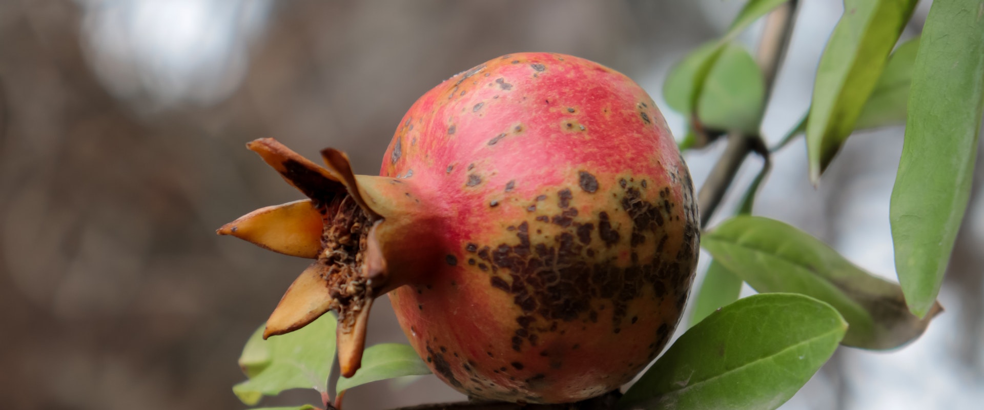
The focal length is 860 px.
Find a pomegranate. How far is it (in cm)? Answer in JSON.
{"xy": [502, 230], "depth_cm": 14.0}
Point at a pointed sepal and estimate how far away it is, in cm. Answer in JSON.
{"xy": [282, 228], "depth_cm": 14.9}
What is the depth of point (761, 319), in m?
0.148
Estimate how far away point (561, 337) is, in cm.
14.4
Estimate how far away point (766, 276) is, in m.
0.204
